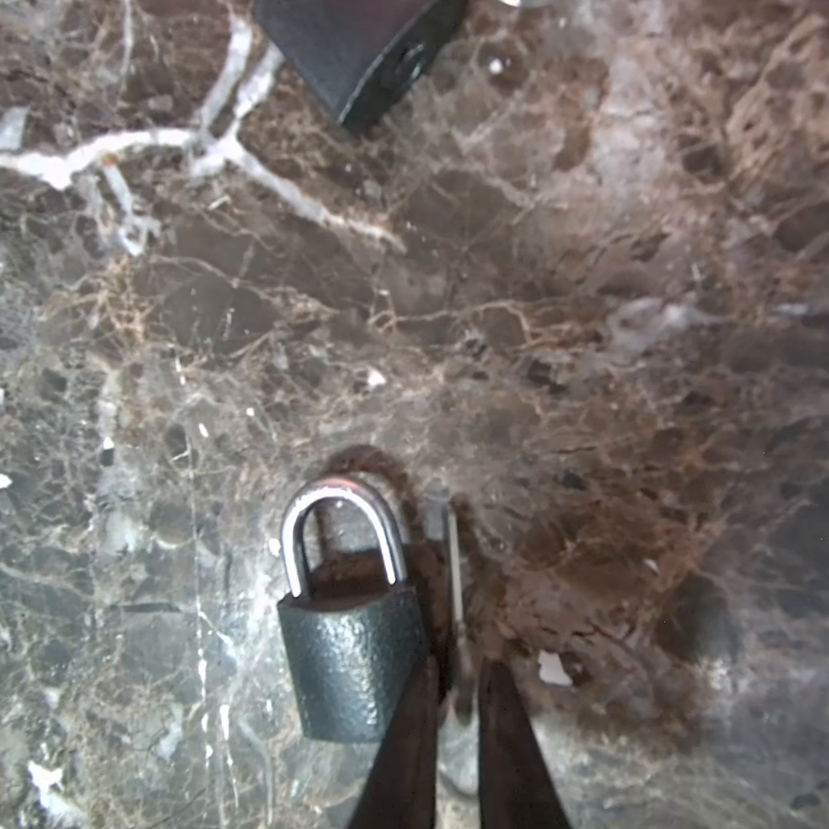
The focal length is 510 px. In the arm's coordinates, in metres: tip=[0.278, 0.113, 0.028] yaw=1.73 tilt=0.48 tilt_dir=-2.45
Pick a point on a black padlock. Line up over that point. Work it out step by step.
Black padlock: pixel (353, 660)
Going straight down, the gripper lands at: (467, 643)
Gap right in the picture: about -0.020 m
Gap up in the picture: about 0.000 m
Picture right, in the arm's axes = (cos(yaw), sin(yaw)) = (cos(1.73), sin(1.73)) = (-0.159, 0.987)
Picture up, in the arm's axes = (-sin(yaw), cos(yaw)) = (-0.987, -0.159)
Move = gap right * picture right + gap up * picture up = -0.020 * (-0.159, 0.987) + 0.000 * (-0.987, -0.159) = (0.003, -0.020) m
New position = tip + move = (0.278, 0.113) + (0.003, -0.020) = (0.281, 0.093) m
Distance to move = sqrt(0.003^2 + (-0.020)^2) = 0.02022 m
Already lined up (within 0.02 m)? 0.02022 >= 0.02, so no
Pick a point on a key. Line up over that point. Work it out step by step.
Key: pixel (452, 557)
Going straight down, the gripper lands at: (467, 643)
Gap right in the picture: about -0.003 m
Gap up in the picture: about 0.017 m
Picture right, in the arm's axes = (cos(yaw), sin(yaw)) = (cos(1.73), sin(1.73)) = (-0.159, 0.987)
Picture up, in the arm's axes = (-sin(yaw), cos(yaw)) = (-0.987, -0.159)
Move = gap right * picture right + gap up * picture up = -0.003 * (-0.159, 0.987) + 0.017 * (-0.987, -0.159) = (-0.016, -0.006) m
New position = tip + move = (0.278, 0.113) + (-0.016, -0.006) = (0.262, 0.107) m
Distance to move = sqrt((-0.016)^2 + (-0.006)^2) = 0.017 m
Already lined up (within 0.02 m)? 0.017 < 0.02, so yes
